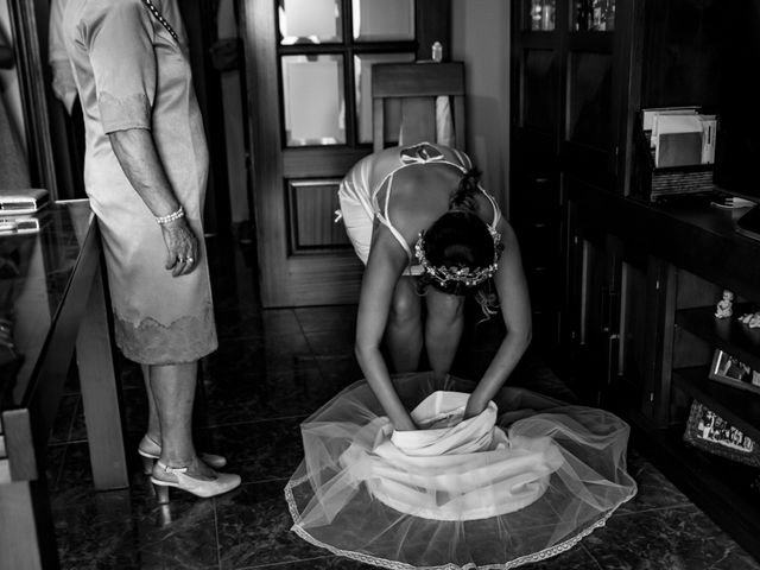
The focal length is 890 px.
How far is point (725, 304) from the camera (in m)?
2.41
